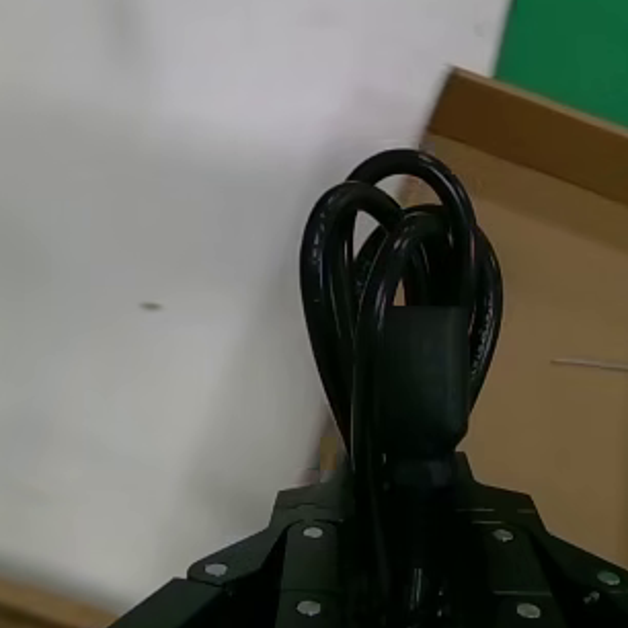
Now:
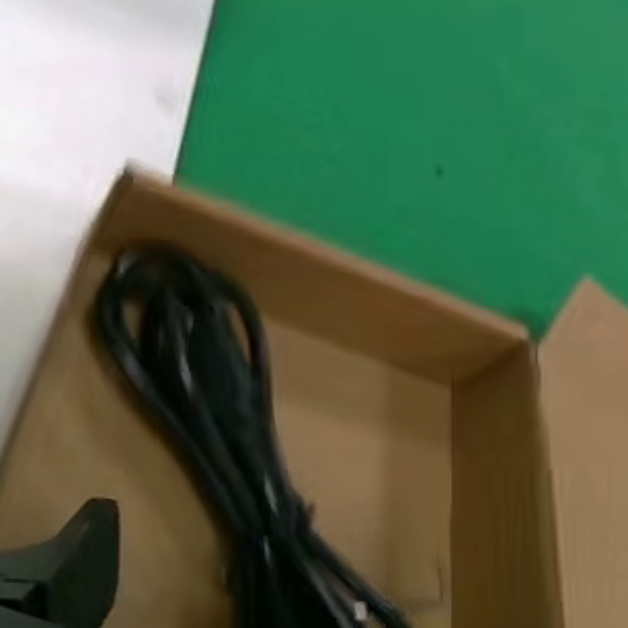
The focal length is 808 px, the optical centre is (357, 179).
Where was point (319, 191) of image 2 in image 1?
[596, 91]
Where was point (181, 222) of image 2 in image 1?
[490, 95]
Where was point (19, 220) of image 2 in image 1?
[387, 104]
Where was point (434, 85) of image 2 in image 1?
out of view
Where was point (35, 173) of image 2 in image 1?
[396, 76]
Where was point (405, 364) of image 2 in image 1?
out of view
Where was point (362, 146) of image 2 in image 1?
out of view
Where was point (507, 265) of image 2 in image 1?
out of view
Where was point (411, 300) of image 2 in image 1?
out of view
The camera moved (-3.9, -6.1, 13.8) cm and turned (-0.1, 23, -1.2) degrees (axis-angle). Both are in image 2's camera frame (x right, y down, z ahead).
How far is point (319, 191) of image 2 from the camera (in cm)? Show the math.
In image 1: (596, 91)
Lens distortion: small
With the camera's turn undone = (596, 91) rotated by (0.1, -23, 1.2) degrees = (266, 94)
Parallax in y = 94 - 191 = -97 px
Pixels from centre = 94 - 179 = -85 px
Depth = (focal length * move down - pixels from centre * move ahead) / parallax = (808 * (-6.1) - (-85) * 13.8) / (-97) = (-4928.8 - (-1173)) / (-97) = -3755.8 / (-97) = 38.7 cm
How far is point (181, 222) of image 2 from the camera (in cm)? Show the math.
In image 1: (490, 95)
Lens distortion: small
With the camera's turn undone = (490, 95) rotated by (0.1, -23, 1.2) degrees = (163, 92)
Parallax in y = 92 - 222 = -130 px
Pixels from centre = 92 - 179 = -87 px
Depth = (focal length * move down - pixels from centre * move ahead) / parallax = (808 * (-6.1) - (-87) * 13.8) / (-130) = (-4928.8 - (-1200.6)) / (-130) = -3728.2 / (-130) = 28.7 cm
